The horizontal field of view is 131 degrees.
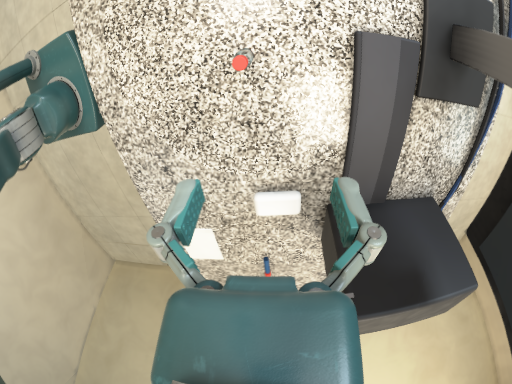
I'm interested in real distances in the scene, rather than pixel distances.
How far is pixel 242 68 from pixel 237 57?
0.059ft

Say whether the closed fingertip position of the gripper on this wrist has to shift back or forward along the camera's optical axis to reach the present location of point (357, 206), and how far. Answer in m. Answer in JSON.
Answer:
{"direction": "back", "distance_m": 0.026}

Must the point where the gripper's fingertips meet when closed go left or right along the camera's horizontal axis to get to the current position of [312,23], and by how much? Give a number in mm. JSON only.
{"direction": "right", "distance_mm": 91}

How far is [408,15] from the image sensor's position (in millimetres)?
252

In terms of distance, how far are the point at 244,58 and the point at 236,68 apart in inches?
0.74

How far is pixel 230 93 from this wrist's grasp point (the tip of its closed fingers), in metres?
0.339

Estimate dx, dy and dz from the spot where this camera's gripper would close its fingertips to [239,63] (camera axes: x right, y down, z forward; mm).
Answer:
(-29, -177, 157)

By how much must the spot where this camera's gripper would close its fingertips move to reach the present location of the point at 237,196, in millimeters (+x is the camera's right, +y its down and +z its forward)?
(-54, 14, 458)

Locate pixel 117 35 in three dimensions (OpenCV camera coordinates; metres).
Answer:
(-0.274, -0.309, 0.305)

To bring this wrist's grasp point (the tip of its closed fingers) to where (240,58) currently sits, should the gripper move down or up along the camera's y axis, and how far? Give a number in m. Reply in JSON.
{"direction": "up", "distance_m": 0.183}

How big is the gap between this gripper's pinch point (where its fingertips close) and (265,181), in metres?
0.421

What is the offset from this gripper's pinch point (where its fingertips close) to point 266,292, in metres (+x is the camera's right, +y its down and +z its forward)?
(-0.003, 0.031, -0.060)

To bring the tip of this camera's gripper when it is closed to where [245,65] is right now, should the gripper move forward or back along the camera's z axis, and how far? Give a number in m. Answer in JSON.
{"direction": "forward", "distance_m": 0.159}

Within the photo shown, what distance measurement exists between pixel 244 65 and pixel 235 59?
0.051ft

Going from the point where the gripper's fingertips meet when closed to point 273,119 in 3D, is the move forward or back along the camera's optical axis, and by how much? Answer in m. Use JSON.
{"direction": "forward", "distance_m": 0.312}

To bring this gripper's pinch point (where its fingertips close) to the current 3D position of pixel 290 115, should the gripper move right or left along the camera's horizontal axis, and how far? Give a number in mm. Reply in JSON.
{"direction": "right", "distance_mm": 63}

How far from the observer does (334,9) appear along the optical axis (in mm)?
276

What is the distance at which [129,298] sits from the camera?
2.292m

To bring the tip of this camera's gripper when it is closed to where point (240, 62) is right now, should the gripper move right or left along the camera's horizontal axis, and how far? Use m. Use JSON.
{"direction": "left", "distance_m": 0.027}

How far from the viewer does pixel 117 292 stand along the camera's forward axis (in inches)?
92.59
